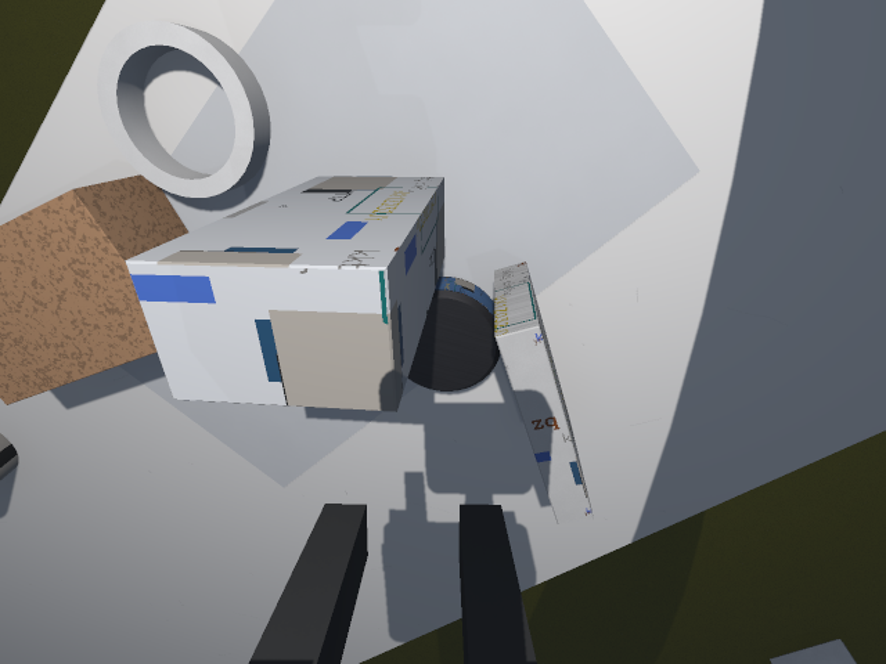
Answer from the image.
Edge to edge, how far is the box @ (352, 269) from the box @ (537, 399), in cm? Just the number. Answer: 3.8
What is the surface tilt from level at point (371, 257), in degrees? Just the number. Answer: 90
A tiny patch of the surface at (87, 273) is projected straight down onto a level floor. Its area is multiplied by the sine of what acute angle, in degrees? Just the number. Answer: 90
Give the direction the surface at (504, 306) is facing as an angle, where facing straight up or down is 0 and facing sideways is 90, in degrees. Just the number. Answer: 90
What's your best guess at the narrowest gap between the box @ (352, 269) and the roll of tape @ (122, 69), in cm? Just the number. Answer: 3.8
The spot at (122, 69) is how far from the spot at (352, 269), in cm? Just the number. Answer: 25.4
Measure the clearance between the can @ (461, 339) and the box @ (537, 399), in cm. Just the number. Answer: 0.6
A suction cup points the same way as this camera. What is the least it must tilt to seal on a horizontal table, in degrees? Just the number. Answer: 28
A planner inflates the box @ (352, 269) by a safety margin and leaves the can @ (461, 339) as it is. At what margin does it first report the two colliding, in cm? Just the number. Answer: 1.4
